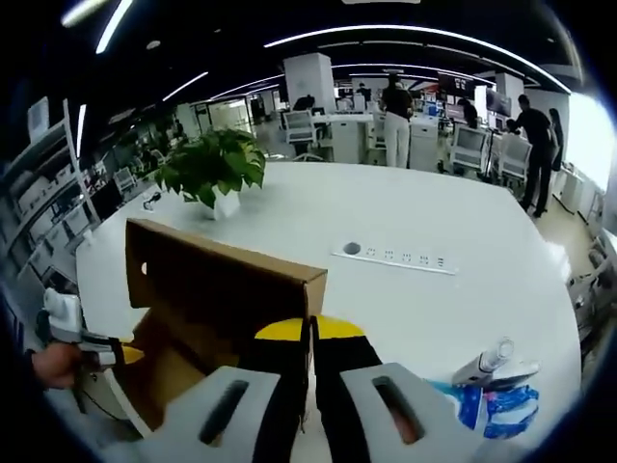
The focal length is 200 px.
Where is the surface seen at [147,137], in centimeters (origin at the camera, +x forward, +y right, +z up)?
(399.5, -465.3, 260.5)

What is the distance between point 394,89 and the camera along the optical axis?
1.880 metres

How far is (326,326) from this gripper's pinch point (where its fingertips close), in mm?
32

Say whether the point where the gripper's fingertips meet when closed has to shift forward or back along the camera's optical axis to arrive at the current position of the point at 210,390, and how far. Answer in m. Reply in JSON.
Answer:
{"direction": "back", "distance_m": 0.083}

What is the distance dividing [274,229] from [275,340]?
49.4 centimetres

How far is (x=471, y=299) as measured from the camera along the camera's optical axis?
0.946ft

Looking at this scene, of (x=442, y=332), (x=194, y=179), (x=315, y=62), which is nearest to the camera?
(x=442, y=332)

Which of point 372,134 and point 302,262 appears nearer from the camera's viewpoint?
point 302,262

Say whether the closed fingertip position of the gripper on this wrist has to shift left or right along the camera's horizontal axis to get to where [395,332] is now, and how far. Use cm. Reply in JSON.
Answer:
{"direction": "right", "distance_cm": 13.1}

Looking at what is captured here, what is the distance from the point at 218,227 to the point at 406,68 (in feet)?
20.145

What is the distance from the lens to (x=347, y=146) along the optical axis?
9.351ft

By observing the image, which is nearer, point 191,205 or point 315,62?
point 191,205

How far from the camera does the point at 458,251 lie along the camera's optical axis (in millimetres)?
396

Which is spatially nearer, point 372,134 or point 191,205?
point 191,205

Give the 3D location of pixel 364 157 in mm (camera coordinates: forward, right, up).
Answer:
(3069, 896, 1142)

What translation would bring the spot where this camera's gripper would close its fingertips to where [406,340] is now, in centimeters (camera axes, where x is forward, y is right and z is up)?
(13.7, 14.5, -12.6)

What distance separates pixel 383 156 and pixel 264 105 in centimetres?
417.2

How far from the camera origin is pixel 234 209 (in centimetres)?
67.5

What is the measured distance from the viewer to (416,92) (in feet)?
13.342

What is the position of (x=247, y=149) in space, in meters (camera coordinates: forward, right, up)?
(0.567, -0.189, 0.242)

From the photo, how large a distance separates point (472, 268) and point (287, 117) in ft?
10.545

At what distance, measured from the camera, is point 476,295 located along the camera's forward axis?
0.290 metres

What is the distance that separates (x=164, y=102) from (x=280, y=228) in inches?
258.59

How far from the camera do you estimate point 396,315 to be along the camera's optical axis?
0.307m

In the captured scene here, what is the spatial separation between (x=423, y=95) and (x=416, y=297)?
19.741 ft

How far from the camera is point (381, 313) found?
31.7 centimetres

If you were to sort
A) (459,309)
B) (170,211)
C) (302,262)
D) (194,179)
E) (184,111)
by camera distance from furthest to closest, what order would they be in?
(184,111), (170,211), (194,179), (302,262), (459,309)
